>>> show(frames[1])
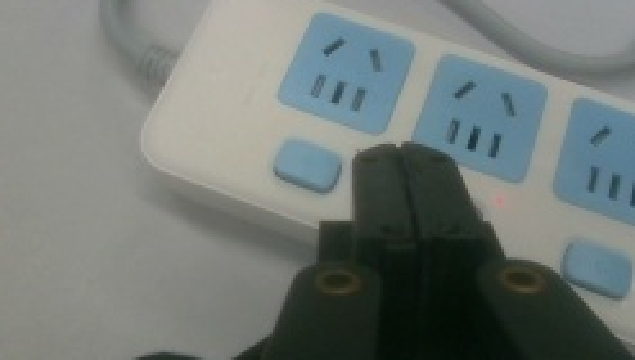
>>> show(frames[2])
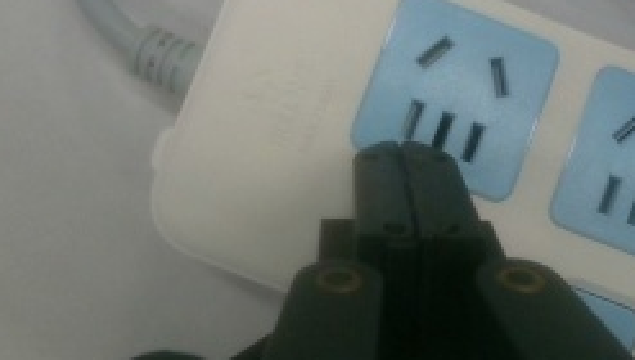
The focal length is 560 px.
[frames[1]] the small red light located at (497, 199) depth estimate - 153 mm
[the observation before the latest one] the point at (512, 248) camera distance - 149 mm
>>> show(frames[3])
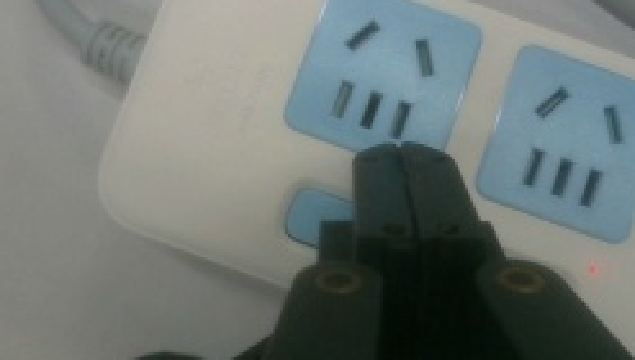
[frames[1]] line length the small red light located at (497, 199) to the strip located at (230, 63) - 88 mm
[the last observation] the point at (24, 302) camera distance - 147 mm
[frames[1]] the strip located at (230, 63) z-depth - 169 mm
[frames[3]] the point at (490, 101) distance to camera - 113 mm
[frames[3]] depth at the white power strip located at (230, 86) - 117 mm
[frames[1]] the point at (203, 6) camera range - 209 mm
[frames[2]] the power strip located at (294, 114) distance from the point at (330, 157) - 11 mm
